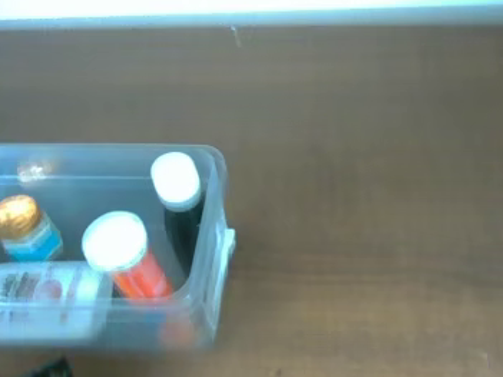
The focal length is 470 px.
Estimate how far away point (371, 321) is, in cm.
36.2
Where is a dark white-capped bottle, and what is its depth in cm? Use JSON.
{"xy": [175, 172], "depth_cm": 31.1}
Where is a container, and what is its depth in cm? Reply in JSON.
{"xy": [85, 182], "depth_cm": 38.6}
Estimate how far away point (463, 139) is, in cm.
48.0
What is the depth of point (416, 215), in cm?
42.3
